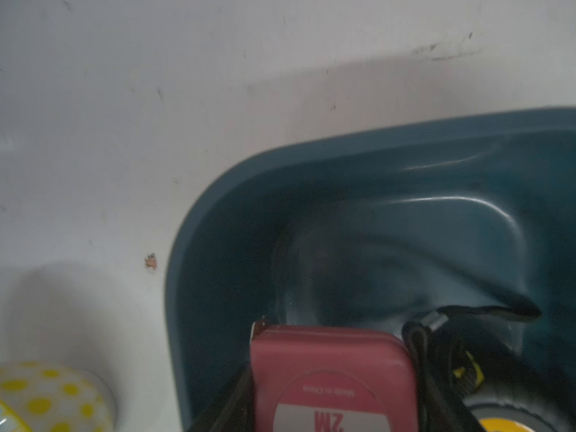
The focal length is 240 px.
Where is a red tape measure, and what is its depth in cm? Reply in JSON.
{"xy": [332, 373], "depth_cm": 8.0}
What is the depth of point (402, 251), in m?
0.129
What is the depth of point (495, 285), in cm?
12.3
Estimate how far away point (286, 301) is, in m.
0.140
